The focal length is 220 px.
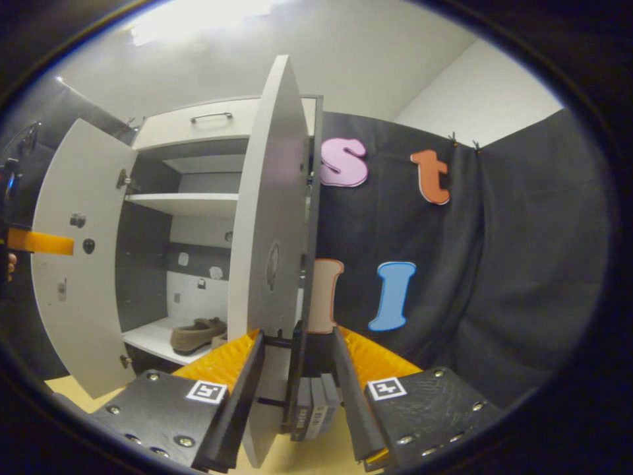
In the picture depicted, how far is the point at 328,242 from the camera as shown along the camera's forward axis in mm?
703

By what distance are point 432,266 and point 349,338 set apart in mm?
734

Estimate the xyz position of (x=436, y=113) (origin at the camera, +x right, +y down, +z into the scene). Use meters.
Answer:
(1.025, -1.154, 1.257)

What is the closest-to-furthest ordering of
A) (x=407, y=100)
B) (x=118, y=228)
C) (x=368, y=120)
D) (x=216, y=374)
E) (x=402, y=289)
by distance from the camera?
(x=216, y=374), (x=118, y=228), (x=402, y=289), (x=368, y=120), (x=407, y=100)

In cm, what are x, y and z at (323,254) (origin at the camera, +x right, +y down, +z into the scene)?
(2.3, 6.5, 69.7)

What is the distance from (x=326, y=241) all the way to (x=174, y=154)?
0.560 meters

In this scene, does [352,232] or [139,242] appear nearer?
[139,242]

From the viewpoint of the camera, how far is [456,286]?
2.325 feet

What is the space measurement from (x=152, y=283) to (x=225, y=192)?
0.430 metres

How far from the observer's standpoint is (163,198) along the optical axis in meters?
0.390

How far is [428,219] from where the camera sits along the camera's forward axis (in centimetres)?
73.6

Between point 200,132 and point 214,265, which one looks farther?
point 214,265

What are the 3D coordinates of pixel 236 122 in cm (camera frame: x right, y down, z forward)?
(-17.6, -30.4, 39.8)

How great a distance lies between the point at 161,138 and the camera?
1.253ft

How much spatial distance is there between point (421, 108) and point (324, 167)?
1.648 meters

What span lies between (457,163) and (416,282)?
65.6cm

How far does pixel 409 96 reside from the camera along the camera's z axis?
1.574 metres

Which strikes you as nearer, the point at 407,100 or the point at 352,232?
the point at 352,232

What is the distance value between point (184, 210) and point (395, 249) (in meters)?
0.700

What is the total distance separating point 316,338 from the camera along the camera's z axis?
656mm

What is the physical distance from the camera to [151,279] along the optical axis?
0.526 m

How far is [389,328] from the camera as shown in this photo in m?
0.689

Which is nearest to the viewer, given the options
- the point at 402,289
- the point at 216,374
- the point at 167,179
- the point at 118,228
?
the point at 216,374
